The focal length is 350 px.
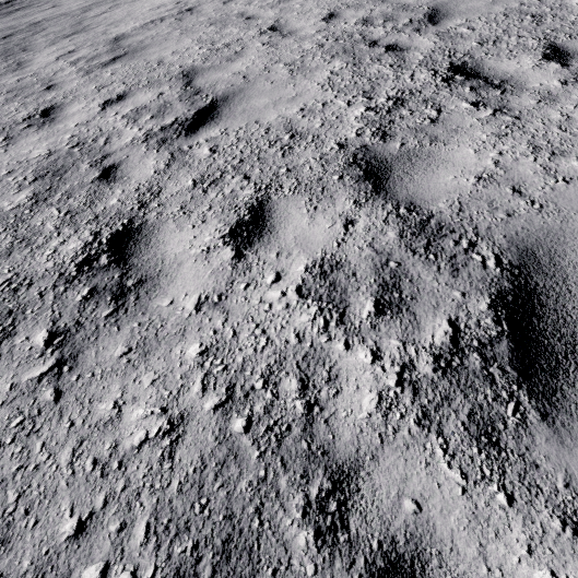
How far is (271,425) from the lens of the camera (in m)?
1.70

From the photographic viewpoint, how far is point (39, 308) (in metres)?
2.50

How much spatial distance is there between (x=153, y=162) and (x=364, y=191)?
231cm

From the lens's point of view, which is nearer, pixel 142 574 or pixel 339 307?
pixel 142 574

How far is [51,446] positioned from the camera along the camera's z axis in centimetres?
182

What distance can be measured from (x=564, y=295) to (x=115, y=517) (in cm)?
244

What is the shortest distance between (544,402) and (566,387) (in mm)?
136

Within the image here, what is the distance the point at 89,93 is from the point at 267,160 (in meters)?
4.22

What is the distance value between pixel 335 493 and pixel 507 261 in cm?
162

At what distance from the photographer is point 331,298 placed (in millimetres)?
2123

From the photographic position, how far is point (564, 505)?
1288 millimetres

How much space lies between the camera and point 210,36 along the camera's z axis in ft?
22.2

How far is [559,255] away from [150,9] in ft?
40.3

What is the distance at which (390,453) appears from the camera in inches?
59.9

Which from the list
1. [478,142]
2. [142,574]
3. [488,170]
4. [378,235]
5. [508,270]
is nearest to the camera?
[142,574]

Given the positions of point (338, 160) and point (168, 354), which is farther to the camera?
point (338, 160)

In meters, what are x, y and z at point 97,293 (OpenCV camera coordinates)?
(-1.33, 0.03, 2.52)

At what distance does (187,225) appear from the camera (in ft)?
9.45

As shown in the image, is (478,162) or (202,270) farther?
(478,162)

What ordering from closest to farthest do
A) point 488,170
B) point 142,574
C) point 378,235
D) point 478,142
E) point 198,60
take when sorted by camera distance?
point 142,574, point 378,235, point 488,170, point 478,142, point 198,60

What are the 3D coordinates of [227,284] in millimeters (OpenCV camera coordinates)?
(-404, -33, 2367)

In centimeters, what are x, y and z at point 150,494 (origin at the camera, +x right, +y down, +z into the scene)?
(-60, 89, 159)

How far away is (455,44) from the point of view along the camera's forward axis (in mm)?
4428
